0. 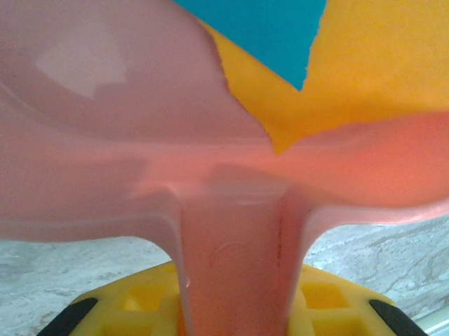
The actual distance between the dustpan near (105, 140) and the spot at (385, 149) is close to 7.9 cm.
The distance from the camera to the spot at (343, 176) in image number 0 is 7.0 cm.
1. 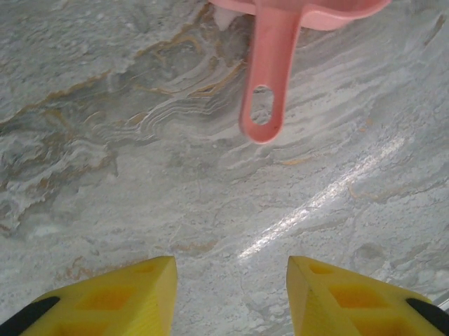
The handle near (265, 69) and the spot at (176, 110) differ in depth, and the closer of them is the handle near (265, 69).
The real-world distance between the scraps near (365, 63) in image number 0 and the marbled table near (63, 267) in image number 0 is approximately 13.0 cm.
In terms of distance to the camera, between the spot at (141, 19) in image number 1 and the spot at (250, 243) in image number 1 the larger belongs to the spot at (250, 243) in image number 1.
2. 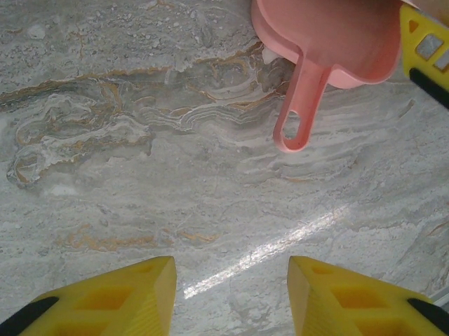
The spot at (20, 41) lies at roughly 19.3 cm from the camera.
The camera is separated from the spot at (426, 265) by 28.6 cm.
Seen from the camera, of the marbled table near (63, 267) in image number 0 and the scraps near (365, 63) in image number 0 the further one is the marbled table.
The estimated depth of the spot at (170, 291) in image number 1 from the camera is 8.6 cm.
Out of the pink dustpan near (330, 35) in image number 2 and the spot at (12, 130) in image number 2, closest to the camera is the spot at (12, 130) in image number 2.
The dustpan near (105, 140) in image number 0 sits 7.9 cm from the camera.
